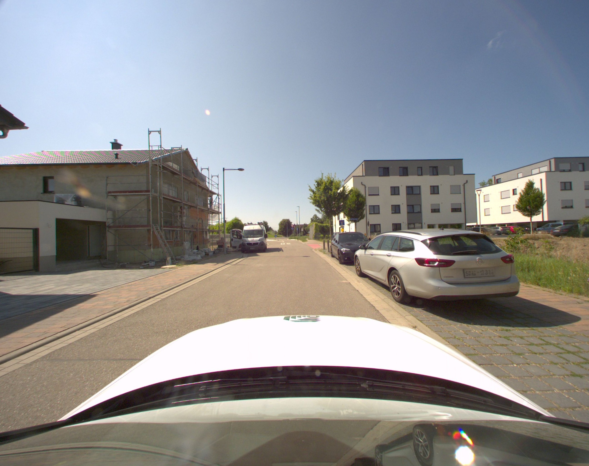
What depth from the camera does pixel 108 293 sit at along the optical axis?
5653mm

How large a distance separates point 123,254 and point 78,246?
2.69 m

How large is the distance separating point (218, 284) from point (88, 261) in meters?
10.8

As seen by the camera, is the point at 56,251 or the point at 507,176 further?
the point at 507,176

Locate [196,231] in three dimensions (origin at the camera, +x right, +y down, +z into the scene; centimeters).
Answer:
(-866, -5, 1873)

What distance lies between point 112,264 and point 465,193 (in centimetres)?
4355

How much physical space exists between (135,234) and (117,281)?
7.97 meters

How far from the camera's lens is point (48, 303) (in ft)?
16.0

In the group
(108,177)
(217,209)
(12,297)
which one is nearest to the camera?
(12,297)

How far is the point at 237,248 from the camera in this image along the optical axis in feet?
63.5

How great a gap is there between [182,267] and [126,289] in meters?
4.33

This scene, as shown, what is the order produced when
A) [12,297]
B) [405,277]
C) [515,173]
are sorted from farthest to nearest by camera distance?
[515,173] → [12,297] → [405,277]

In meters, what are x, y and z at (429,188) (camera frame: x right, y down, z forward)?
(20.35, -6.63, 34.22)

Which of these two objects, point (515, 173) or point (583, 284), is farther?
point (515, 173)

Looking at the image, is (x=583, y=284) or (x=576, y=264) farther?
(x=576, y=264)

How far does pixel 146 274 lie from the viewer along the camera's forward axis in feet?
27.4

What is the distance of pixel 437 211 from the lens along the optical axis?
112 feet

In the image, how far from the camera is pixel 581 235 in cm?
2287

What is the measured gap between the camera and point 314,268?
362 inches

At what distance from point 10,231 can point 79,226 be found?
13.5ft

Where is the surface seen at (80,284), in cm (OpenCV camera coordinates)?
(-680, 162, 688)

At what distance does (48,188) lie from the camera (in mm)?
13938

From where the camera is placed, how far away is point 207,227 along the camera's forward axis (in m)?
23.4
